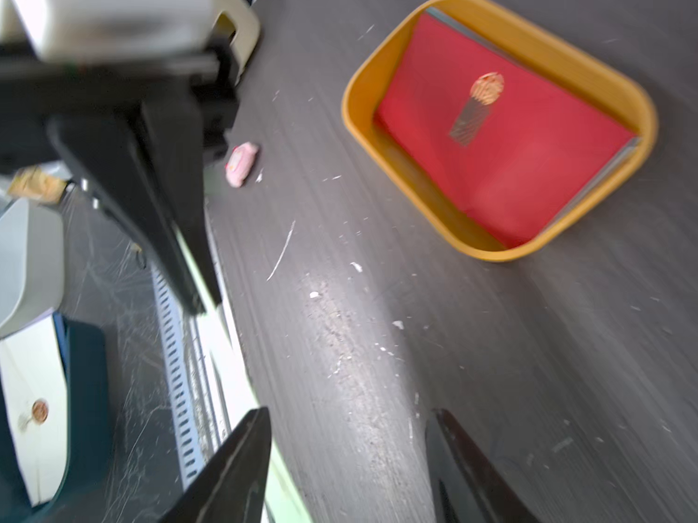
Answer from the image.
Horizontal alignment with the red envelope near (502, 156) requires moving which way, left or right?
For the red envelope near (502, 156), it's right.
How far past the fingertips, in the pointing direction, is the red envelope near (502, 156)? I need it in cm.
It's 20.1cm.
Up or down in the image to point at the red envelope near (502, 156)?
Shift up.
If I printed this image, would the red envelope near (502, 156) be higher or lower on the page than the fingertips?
In the image, the red envelope near (502, 156) appears higher than the fingertips.
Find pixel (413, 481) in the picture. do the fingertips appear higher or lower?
The fingertips are higher in the picture.
